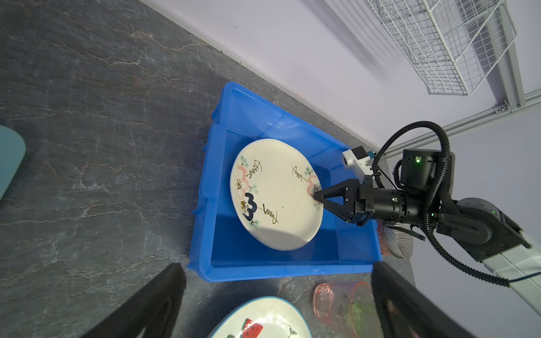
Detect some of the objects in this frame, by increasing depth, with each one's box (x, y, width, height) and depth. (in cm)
- white plate: [208, 297, 104, 41]; 28.2 cm
- blue plastic bin: [187, 83, 195, 199]; 32.7 cm
- white plate: [230, 139, 93, 112]; 36.8 cm
- round woven basket: [383, 223, 31, 35]; 43.7 cm

